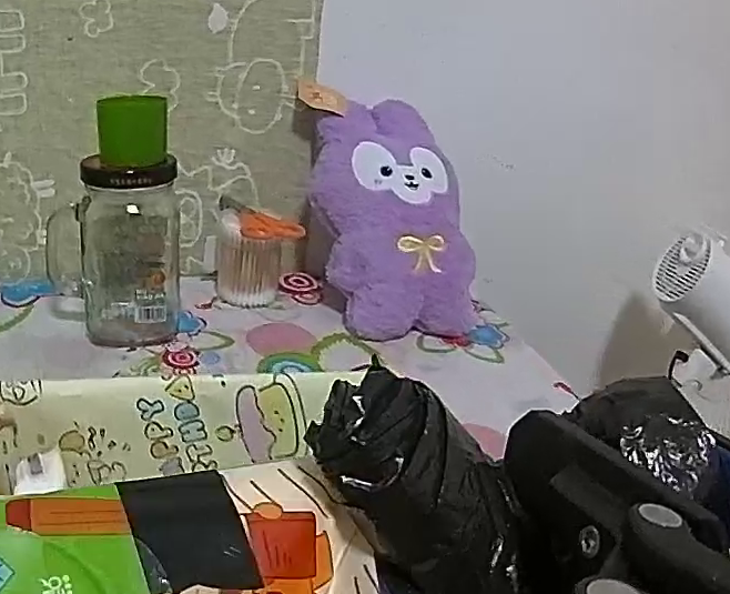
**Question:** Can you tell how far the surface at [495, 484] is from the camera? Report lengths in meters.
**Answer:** 0.114

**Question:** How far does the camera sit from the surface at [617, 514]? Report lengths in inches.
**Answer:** 3.9

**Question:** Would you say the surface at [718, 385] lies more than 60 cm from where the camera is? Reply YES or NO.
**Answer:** YES

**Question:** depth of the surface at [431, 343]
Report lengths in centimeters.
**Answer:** 57.8

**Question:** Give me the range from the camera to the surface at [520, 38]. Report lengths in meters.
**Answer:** 0.679

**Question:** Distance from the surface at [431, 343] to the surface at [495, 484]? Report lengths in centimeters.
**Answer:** 46.5

